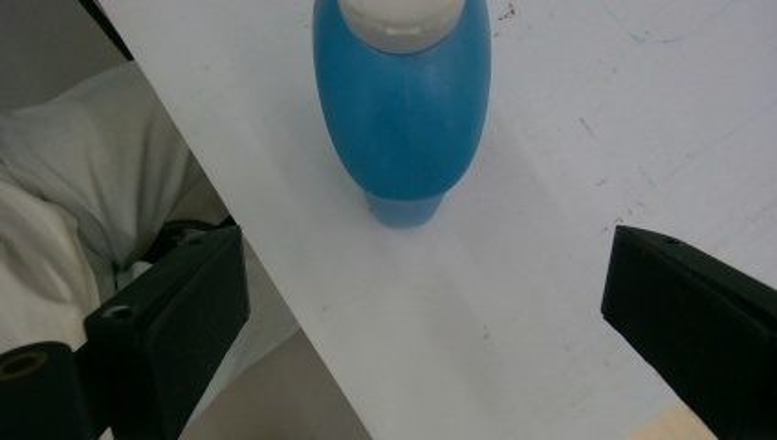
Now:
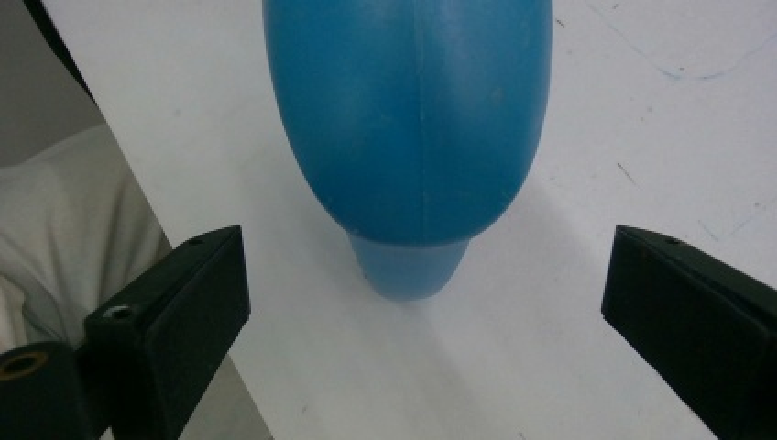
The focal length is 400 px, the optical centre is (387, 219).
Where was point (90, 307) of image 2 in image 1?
[130, 232]
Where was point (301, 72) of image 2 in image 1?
[342, 104]
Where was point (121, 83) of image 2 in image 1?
[154, 38]
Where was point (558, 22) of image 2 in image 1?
out of view
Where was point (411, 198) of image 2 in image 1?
[403, 175]
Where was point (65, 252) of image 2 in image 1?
[105, 184]
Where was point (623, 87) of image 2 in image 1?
[595, 49]
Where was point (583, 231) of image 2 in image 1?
[546, 176]
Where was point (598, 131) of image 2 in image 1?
[568, 89]
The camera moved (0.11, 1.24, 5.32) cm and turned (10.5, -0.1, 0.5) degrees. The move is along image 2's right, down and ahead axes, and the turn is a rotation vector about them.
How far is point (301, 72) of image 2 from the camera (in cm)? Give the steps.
Match in image 1: (342, 104)
Lens distortion: small
Corrected for the turn = (342, 104) rotated by (-10.5, 0.1, -0.5) degrees = (344, 181)
Shift in y = 181 - 72 = 109 px
Pixels from centre = 181 - 219 = -38 px
Depth = (focal length × move down - pixels from centre × move ahead) / shift = (400 × 1.24 - (-38) × 5.32) / 109 = (496 - (-202.16)) / 109 = 698.16 / 109 = 6.4 cm
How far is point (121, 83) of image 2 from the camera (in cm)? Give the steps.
Match in image 1: (154, 38)
Lens distortion: small
Corrected for the turn = (154, 38) rotated by (-10.5, 0.1, -0.5) degrees = (168, 122)
Shift in x = 168 - 121 = 47 px
Pixels from centre = 168 - 387 = -219 px
Depth = (focal length × move right - pixels from centre × move ahead) / shift = (400 × 0.11 - (-219) × 5.32) / 47 = (44 - (-1165.08)) / 47 = 1209.08 / 47 = 25.7 cm
